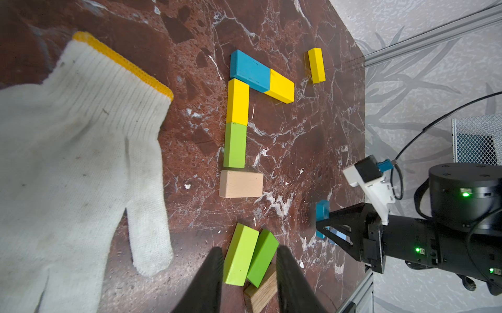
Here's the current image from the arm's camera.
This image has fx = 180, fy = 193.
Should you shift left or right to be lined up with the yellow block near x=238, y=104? Left
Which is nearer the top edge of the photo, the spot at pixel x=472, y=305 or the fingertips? The fingertips
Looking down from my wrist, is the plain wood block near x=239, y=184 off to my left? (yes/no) Yes
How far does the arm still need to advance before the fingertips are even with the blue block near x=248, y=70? 18.2 centimeters
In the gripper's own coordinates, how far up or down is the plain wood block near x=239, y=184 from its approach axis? Down by 3.4 centimeters
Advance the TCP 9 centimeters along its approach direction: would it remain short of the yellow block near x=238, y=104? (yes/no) Yes
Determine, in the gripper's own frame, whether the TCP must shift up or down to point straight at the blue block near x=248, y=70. Up
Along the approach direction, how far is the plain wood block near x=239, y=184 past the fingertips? 11.0 centimeters
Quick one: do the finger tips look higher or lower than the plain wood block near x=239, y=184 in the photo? Lower
